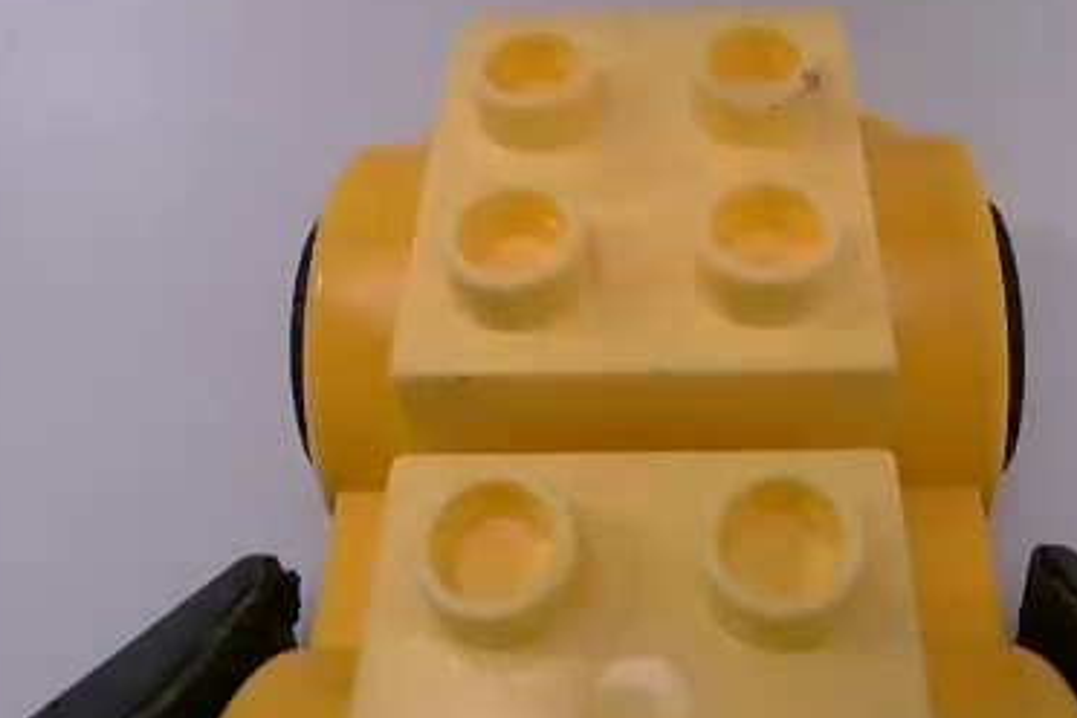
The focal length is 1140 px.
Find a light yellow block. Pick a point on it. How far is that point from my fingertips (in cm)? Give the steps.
Where the fingertips would meet: pixel (660, 620), depth ~ 9.5 cm
Light yellow block: pixel (644, 667), depth ~ 6.3 cm
Forward = object depth - fingertip depth = 6.3 - 9.5 = -3.2 cm
Right of the fingertips ~ -0.1 cm
Down from the fingertips ~ -0.9 cm
Straight-line distance = sqrt(forward**2 + right**2 + down**2) = sqrt((-3.2)**2 + (-0.1)**2 + (-0.9)**2) = 3.3 cm
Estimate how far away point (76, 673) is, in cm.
10.3
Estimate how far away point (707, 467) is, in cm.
7.1
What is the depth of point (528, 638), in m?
0.064
